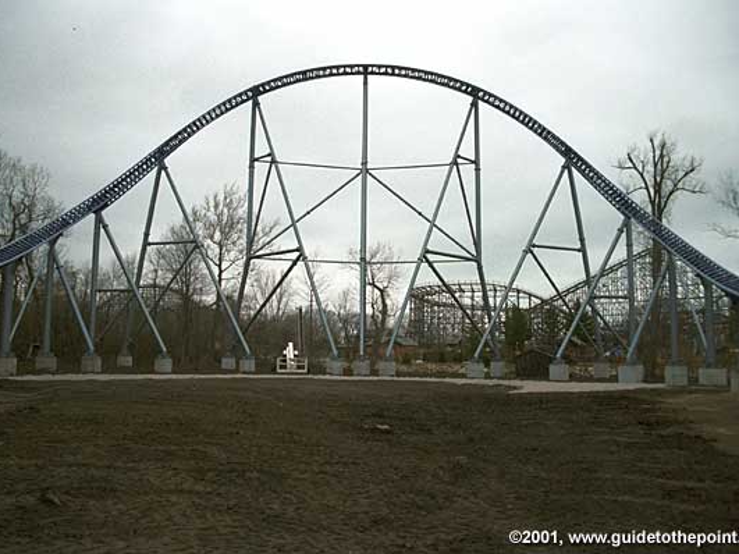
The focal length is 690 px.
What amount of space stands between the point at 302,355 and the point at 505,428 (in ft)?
70.7

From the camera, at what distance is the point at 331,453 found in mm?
7685

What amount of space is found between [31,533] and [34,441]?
3103 millimetres

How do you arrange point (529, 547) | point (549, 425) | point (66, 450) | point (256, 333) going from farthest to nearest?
point (256, 333), point (549, 425), point (66, 450), point (529, 547)

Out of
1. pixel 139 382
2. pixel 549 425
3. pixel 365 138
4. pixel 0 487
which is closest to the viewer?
pixel 0 487

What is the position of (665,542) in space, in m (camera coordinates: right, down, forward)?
(2.02, 1.80, 4.69)

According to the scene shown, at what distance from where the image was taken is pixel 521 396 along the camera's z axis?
14.8m

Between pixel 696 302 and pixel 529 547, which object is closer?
pixel 529 547

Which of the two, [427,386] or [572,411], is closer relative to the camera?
[572,411]

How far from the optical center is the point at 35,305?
104 ft

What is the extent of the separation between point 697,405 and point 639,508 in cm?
739

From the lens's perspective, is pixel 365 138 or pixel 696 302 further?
pixel 696 302

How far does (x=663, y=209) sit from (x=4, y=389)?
2250 cm

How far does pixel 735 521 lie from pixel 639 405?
773 centimetres

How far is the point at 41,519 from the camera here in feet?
16.2

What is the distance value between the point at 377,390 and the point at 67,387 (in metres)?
6.51

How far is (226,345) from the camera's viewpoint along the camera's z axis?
29984 mm

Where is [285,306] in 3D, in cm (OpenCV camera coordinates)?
(-649, 233, 5337)

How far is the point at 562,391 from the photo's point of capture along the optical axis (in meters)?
15.7

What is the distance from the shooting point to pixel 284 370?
25.7m

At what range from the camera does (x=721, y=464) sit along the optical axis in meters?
7.12

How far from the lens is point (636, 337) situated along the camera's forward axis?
785 inches

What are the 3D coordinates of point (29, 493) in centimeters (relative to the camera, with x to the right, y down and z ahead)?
(-275, 175, 556)
